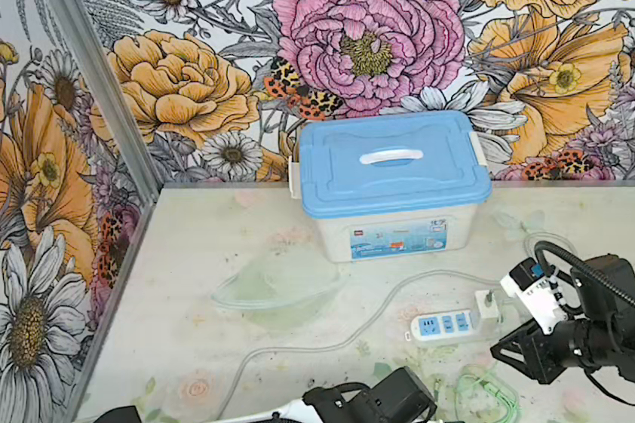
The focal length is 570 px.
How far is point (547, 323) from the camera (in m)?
0.72
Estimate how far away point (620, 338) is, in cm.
61.9
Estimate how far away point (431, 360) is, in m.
0.97
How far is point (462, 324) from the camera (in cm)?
99.1
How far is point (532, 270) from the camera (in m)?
0.71
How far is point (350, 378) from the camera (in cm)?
95.3
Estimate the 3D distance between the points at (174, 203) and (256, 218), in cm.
18.4
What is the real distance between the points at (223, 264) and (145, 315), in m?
0.17
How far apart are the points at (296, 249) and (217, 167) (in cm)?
28.9
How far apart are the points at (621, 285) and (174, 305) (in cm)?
78.5
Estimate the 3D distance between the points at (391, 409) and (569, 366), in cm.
22.1
